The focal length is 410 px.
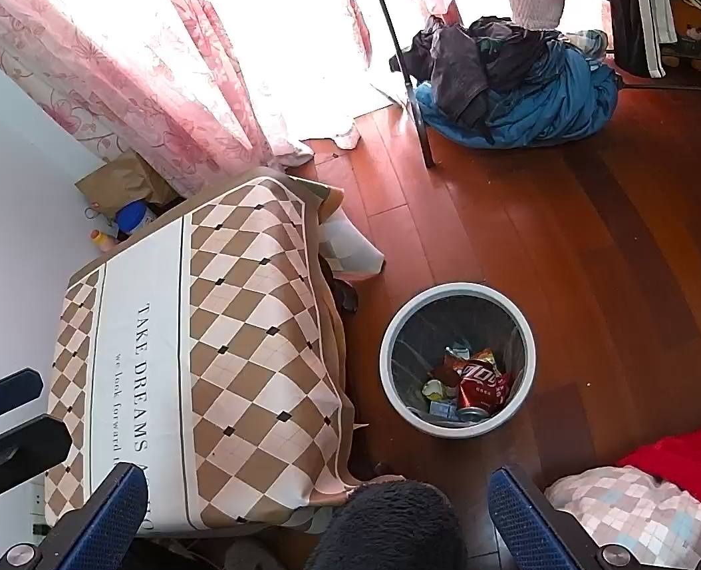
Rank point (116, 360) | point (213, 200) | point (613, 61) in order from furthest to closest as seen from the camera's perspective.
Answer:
point (613, 61), point (213, 200), point (116, 360)

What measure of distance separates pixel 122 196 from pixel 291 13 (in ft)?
2.894

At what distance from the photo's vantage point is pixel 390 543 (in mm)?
316

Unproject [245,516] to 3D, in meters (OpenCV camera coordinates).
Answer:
(-0.125, 0.278, 0.429)

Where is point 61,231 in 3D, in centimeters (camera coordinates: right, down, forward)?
(-99.1, -22.8, 116.8)

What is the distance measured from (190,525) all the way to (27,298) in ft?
3.204

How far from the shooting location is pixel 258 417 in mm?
487

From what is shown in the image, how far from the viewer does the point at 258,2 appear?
2.899 ft

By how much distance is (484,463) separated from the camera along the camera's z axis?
755 millimetres

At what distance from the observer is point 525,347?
22.94 inches

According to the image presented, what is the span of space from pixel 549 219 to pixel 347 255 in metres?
0.534

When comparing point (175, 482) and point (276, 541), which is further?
point (276, 541)

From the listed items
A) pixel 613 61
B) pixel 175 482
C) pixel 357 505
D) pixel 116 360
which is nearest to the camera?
pixel 357 505

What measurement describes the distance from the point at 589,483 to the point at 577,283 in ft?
1.896

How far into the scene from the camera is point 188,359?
1.872 ft

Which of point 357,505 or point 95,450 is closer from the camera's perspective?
point 357,505

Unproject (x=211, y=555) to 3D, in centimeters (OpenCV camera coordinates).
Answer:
(-33.1, 64.6, 79.3)

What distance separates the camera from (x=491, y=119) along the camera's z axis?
3.235 feet

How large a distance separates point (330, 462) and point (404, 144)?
1036 millimetres

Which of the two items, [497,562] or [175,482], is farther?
[497,562]

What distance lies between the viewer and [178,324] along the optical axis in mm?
612

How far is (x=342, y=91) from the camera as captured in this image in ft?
4.106

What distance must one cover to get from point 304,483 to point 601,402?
656 mm
